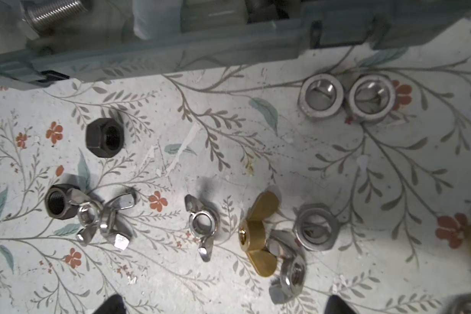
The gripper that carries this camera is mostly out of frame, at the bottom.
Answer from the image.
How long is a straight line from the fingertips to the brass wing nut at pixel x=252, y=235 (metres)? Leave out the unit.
0.059

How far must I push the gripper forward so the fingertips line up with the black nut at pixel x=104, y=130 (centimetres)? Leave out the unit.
10.3

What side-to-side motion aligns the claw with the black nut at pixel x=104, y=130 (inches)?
left by 3.1

